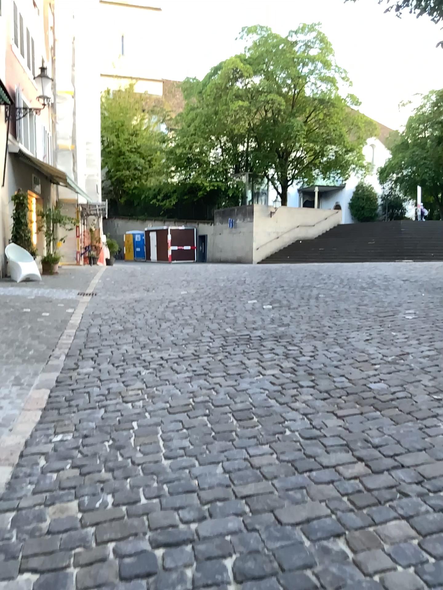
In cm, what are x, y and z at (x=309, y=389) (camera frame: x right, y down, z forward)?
(70, 80, 390)

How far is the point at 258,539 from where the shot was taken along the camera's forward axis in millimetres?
2066

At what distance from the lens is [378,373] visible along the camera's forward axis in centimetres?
422

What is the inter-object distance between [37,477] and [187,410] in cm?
119

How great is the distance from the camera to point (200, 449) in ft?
9.55

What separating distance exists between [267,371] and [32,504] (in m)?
2.49

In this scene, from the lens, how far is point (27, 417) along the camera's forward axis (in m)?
3.47

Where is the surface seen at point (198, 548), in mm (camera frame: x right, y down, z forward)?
(-90, 1063, 2012)

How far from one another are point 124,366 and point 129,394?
2.67ft

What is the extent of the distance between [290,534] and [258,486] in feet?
1.32

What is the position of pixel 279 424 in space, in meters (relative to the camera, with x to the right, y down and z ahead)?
(0.38, 0.89, 3.24)

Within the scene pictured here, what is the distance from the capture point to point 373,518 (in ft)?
7.19

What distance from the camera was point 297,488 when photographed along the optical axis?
2445 mm

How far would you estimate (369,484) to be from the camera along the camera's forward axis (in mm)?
2475

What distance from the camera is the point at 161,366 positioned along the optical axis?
4.67 metres

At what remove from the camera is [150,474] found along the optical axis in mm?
2633

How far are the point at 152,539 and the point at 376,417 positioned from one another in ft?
5.95
